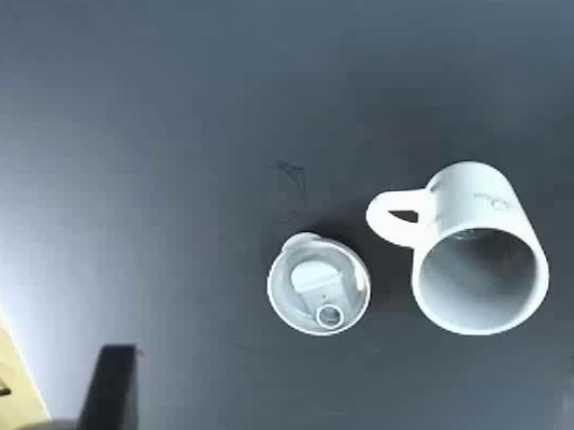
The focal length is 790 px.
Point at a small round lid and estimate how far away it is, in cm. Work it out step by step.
Pixel: (318, 283)
Opposite edges: (273, 262), (364, 312)
Size in pixels = √((364 − 273)² + (312 − 262)²) = 104 px
Actual size ≈ 9.0 cm
Depth = focal length × actual size ÷ size in pixels = 790 × 9.0 ÷ 104 = 68.4 cm
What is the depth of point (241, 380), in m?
0.767
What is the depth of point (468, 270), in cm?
60.0
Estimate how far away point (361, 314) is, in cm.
67.6
